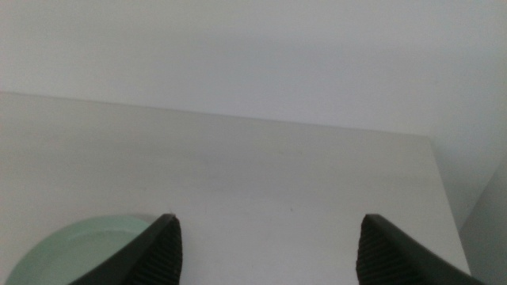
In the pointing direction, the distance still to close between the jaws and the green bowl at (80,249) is 28 centimeters.
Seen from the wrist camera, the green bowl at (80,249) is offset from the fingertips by 23 centimeters to the left.
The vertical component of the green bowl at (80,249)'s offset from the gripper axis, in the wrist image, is 21 centimeters down.
